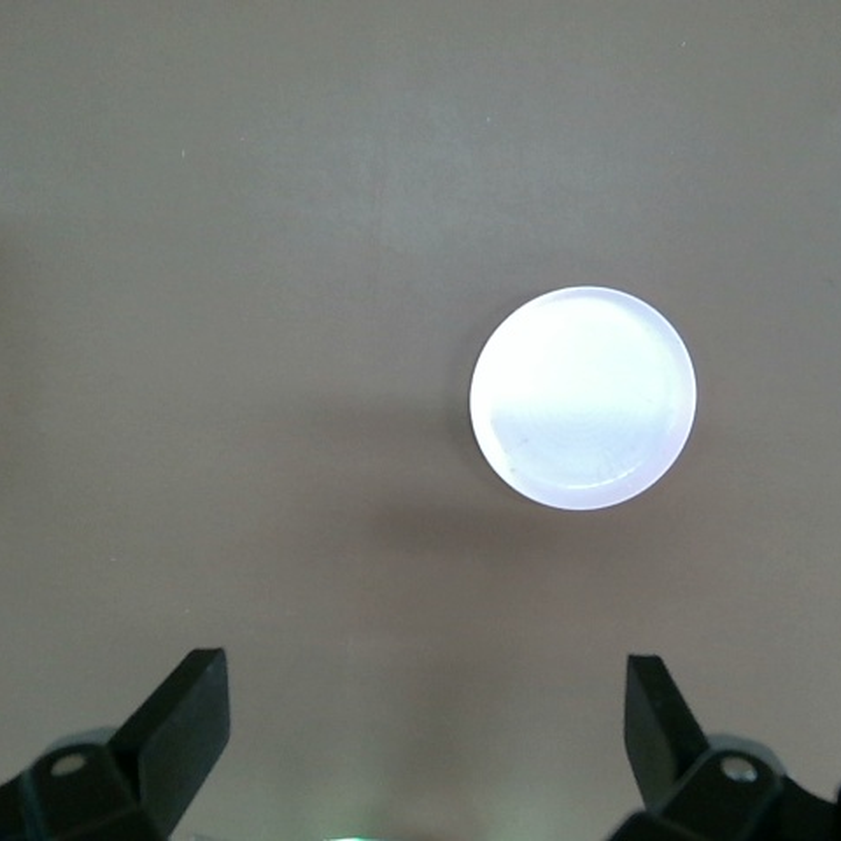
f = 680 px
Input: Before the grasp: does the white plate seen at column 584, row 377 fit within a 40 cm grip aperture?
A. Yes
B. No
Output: A
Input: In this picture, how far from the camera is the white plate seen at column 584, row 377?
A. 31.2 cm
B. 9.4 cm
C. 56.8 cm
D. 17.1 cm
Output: C
